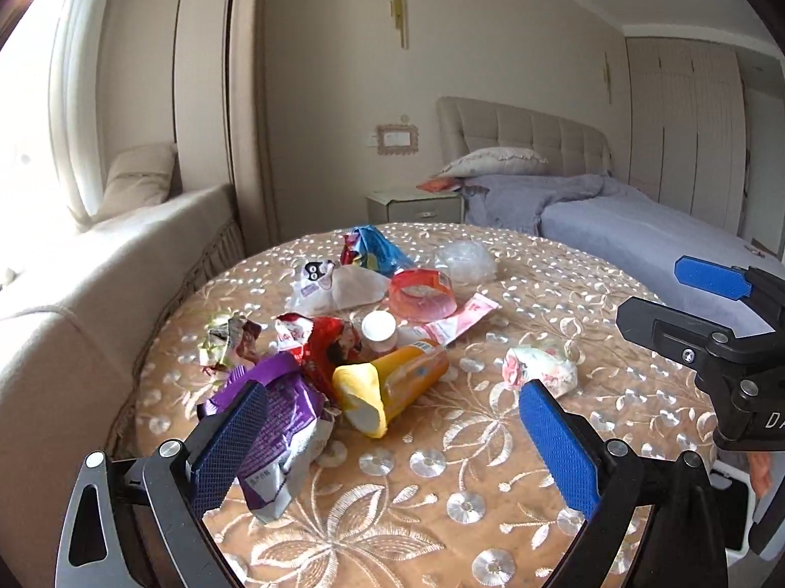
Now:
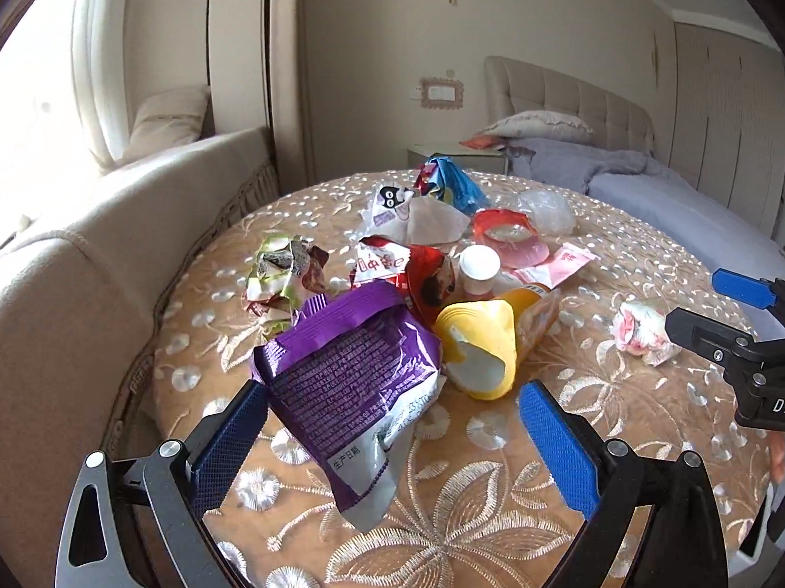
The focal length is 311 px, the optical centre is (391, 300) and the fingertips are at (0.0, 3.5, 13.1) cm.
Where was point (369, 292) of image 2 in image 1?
[271, 364]
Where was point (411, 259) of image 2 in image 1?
[313, 331]
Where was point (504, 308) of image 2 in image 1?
[369, 369]
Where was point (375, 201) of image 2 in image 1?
[302, 275]
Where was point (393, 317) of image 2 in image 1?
[289, 380]
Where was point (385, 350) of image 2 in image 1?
[284, 404]
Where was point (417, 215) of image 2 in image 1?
[341, 283]
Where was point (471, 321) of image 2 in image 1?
[351, 379]
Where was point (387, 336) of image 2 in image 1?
[286, 394]
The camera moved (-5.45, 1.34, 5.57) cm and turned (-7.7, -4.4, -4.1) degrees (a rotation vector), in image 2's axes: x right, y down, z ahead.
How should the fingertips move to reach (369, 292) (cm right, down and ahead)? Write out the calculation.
Same point in image 1: (271, 364)
Lens distortion: too large to triangulate
Depth ≈ 14.4 cm
Right of the camera = (x - centre x) × depth / focal length = (369 - 391) × 14.4 / 311 = -1.0 cm
Down from the camera = (y - centre y) × depth / focal length = (292 - 300) × 14.4 / 311 = -0.4 cm
From the fingertips = (right, down, depth) - fingertips = (-1.0, -0.4, 14.4) - (0.0, 3.5, 13.1) = (-1.0, -3.9, 1.3) cm
Between the fingers? no
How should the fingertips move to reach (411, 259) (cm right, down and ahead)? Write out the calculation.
Same point in image 1: (313, 331)
Lens distortion: small
Without the rotation = (313, 331) rotated by (7.7, 4.4, 4.1) degrees = (338, 284)
Parallax in x = 338 - 411 = -73 px
Pixels from centre = 338 - 391 = -53 px
Depth = (focal length × move right - pixels from centre × move ahead) / parallax = (311 × (-5.45) - (-53) × 5.57) / (-73) = (-1694.95 - (-295.21)) / (-73) = -1399.74 / (-73) = 19.2 cm
Right of the camera = (x - centre x) × depth / focal length = (411 - 391) × 19.2 / 311 = 1.2 cm
Down from the camera = (y - centre y) × depth / focal length = (259 - 300) × 19.2 / 311 = -2.5 cm
From the fingertips = (right, down, depth) - fingertips = (1.2, -2.5, 19.2) - (0.0, 3.5, 13.1) = (1.2, -6.0, 6.1) cm
Between the fingers? no
